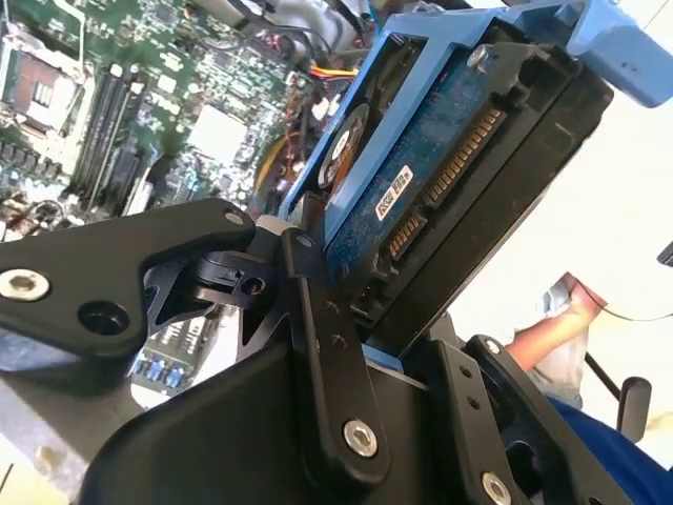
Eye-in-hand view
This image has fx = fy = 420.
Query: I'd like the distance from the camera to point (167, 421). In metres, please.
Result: 0.061 metres
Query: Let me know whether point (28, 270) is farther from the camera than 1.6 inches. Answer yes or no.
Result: yes
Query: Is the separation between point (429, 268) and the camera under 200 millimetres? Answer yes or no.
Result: yes
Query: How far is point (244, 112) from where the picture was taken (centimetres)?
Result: 40.8 centimetres
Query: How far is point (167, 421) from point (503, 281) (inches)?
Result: 21.5 inches
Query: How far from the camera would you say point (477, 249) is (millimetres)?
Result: 99 millimetres
